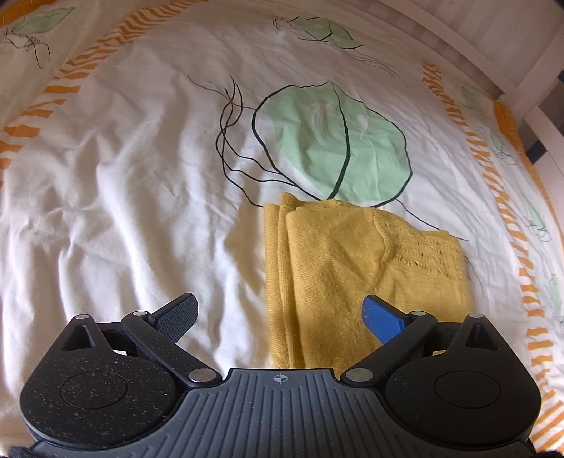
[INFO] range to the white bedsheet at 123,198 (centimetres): 19
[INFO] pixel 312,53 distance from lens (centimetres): 49
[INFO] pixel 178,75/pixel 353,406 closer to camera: pixel 353,406
